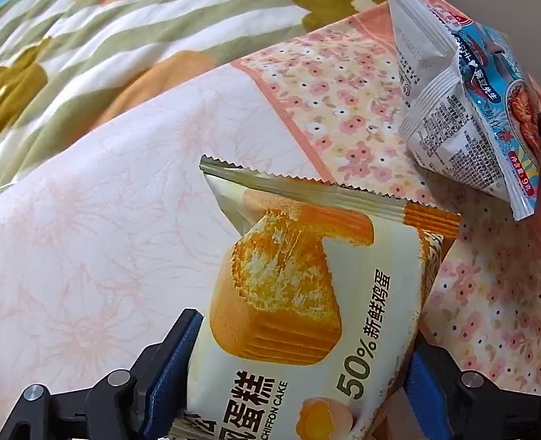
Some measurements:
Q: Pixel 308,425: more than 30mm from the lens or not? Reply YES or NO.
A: YES
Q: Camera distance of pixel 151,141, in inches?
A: 6.5in
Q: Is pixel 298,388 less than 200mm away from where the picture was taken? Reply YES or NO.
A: YES
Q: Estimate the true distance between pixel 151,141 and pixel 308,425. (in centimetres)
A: 15.5cm
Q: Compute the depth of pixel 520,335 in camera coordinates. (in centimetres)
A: 13.3cm
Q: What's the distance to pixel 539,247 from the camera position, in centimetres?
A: 15.3cm
